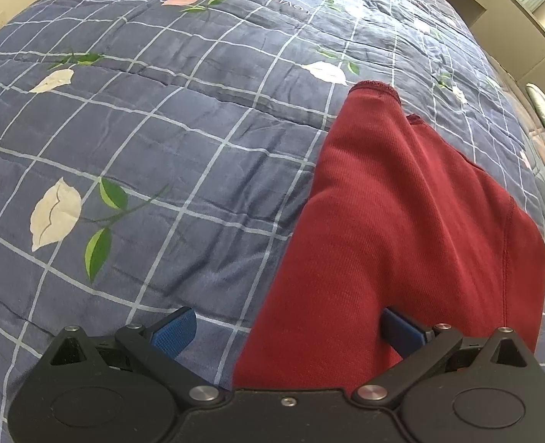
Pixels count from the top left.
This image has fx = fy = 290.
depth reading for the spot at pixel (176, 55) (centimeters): 25
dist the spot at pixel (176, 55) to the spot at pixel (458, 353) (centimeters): 32
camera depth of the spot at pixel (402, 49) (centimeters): 36
